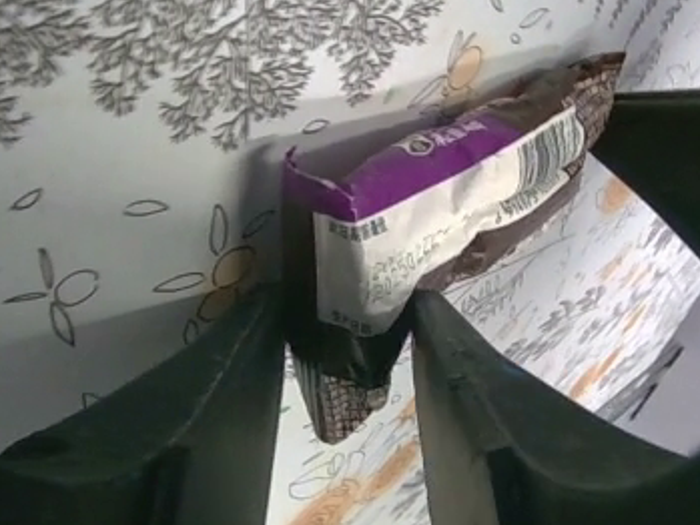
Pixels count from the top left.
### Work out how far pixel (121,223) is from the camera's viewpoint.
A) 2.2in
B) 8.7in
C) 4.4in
C

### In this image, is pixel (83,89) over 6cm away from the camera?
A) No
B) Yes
B

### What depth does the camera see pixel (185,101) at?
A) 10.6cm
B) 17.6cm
A

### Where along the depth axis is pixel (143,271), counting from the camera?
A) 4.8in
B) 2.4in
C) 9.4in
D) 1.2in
A

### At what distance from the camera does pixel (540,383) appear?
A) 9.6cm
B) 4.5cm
A

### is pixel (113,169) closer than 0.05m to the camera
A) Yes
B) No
B

